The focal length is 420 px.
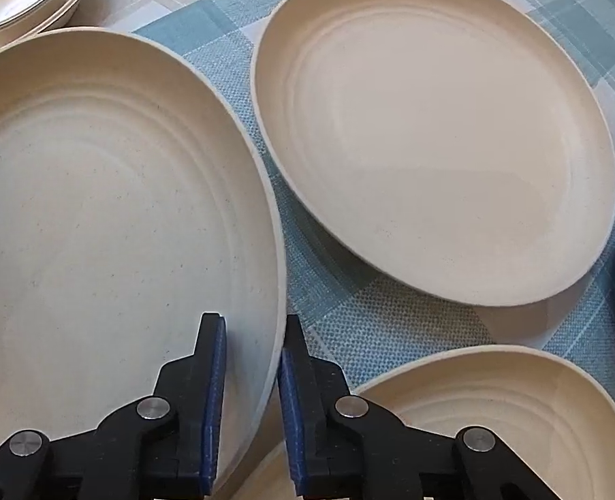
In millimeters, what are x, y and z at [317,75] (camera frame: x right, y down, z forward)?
(7, -93, 210)

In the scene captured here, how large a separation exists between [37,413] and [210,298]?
0.091 meters

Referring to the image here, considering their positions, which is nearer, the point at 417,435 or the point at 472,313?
the point at 417,435

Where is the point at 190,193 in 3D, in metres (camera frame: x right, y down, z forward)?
(-0.043, -0.020, 0.148)

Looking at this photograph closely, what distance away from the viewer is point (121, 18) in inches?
14.76

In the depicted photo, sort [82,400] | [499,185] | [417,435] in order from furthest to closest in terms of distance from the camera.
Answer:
[499,185]
[82,400]
[417,435]

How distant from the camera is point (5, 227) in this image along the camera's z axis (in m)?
0.150

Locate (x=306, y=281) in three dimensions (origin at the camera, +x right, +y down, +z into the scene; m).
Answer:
(0.000, 0.014, 0.189)

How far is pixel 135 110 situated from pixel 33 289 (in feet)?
0.287

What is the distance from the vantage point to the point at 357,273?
194mm

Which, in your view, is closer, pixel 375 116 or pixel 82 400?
pixel 82 400

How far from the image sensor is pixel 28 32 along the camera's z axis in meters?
0.285

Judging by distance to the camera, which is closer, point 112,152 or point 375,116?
point 112,152

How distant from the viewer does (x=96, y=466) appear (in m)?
0.059

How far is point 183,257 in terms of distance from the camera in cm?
14.7

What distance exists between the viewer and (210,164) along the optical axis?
145 mm

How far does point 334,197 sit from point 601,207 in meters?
0.154

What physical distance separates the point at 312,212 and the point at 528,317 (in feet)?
0.402

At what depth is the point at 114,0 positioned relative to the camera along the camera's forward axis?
381mm

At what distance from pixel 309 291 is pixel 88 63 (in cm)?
13.7

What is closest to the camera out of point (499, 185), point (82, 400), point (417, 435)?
point (417, 435)

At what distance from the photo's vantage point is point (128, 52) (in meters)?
0.133

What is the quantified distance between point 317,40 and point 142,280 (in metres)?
0.158
